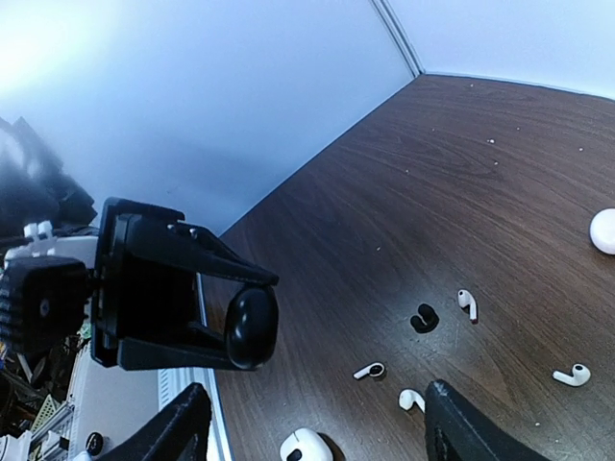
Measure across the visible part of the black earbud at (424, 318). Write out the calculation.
Physical size: about 2.6 cm
Edge pixels: (414, 329), (433, 310)
Size in the image = sqrt((433 - 414)^2 + (329 - 310)^2) = 27 px
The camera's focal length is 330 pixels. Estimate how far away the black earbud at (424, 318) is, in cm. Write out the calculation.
Distance = focal length * physical size / size in the image = 330 * 2.6 / 27 = 31.8 cm
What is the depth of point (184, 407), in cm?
7.4
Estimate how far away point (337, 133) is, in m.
0.78
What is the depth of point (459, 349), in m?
0.26
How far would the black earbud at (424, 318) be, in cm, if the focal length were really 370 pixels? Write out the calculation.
Distance = focal length * physical size / size in the image = 370 * 2.6 / 27 = 35.6 cm
